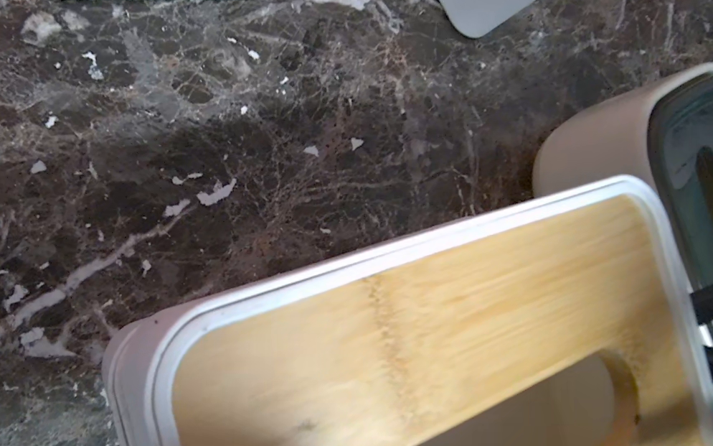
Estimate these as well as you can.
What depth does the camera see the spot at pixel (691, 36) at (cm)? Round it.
47 cm

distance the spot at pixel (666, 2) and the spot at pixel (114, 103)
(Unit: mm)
445 mm

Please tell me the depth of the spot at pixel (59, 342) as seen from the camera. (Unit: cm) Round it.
18 cm

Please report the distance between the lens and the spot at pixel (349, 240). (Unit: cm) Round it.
26 cm

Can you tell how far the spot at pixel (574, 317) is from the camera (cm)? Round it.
16 cm

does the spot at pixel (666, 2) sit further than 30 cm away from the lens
yes

